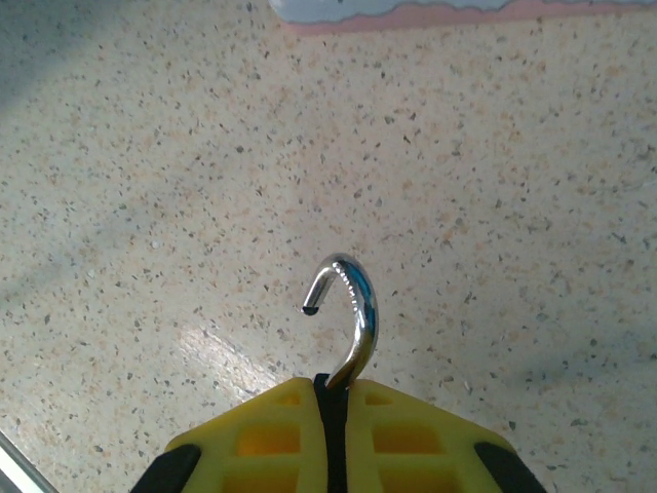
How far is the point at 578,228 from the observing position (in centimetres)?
14.4

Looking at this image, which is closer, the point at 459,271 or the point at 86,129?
the point at 459,271

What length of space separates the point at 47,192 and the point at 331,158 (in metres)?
0.165

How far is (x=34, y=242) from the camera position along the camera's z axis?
0.220 m

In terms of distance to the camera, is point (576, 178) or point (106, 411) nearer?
point (576, 178)

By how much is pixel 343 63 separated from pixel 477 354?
0.136 meters

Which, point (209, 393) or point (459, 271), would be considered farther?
point (209, 393)

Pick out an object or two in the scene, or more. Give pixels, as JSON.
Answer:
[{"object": "padlock", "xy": [357, 308]}]

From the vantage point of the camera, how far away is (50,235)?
0.217 meters

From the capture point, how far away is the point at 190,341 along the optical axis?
18.3cm

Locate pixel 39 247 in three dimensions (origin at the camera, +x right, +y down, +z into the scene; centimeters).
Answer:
(-16.0, -0.2, 21.9)

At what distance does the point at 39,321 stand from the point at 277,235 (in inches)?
5.60

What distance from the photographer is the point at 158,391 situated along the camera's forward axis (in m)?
0.184

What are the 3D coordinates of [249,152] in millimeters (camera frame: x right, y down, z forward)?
(-38, -46, 188)

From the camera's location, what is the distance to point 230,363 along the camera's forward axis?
0.176 metres

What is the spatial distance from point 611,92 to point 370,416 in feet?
0.495

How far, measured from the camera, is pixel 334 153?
0.577 ft

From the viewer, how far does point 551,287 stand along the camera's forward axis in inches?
5.67
